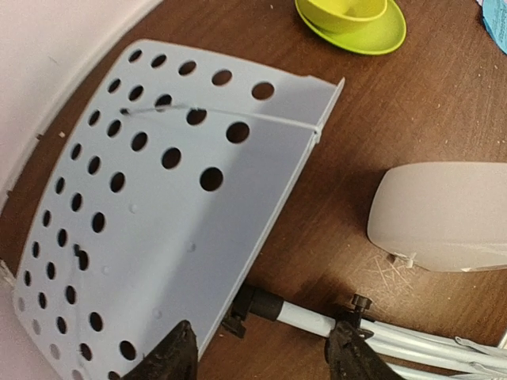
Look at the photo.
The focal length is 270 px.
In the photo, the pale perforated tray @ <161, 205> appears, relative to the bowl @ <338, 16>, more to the left.
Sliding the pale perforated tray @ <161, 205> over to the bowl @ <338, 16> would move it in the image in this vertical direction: up.
